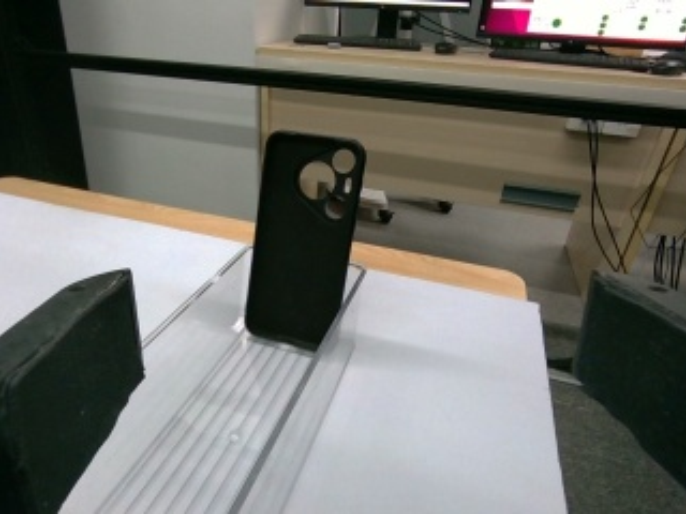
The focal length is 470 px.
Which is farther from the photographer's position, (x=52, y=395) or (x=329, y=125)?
(x=329, y=125)

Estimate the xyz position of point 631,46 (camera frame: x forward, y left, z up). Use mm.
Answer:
(1455, -869, 639)

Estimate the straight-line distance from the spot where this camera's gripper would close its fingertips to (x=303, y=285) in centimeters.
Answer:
25.6

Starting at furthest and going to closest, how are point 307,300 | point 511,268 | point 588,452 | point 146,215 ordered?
1. point 511,268
2. point 588,452
3. point 146,215
4. point 307,300

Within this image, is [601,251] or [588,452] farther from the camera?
[601,251]

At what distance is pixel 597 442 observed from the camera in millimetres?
1104

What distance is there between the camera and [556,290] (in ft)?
5.677

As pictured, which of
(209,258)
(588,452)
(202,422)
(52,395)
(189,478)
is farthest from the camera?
(588,452)

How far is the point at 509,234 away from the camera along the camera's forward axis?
2.123 m

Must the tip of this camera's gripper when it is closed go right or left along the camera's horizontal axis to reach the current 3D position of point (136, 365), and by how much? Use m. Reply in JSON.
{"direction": "left", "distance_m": 0.042}

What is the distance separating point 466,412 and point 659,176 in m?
1.295

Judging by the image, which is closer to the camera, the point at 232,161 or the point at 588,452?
the point at 588,452

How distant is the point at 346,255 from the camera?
35.3 cm

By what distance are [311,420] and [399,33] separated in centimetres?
191.2

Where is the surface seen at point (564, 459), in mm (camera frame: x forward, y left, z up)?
(1060, -490, -450)

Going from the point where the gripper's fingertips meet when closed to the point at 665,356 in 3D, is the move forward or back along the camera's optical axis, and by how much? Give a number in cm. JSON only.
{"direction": "back", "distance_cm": 3.6}

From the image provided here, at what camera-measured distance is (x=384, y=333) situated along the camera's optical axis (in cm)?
40.3

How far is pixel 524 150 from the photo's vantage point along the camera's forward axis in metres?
1.390

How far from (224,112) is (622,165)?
123.4 centimetres

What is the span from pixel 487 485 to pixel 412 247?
168.3cm

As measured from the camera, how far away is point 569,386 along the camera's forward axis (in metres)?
1.261

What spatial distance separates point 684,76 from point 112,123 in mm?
1836

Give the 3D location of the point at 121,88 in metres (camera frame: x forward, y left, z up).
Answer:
(1.654, 0.815, 0.618)

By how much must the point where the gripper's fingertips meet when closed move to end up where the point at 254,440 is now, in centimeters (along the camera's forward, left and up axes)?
(18.0, 5.9, -11.0)

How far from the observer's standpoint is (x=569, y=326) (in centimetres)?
153.0

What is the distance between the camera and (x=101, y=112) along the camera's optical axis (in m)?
1.722

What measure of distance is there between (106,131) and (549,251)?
73.17 inches
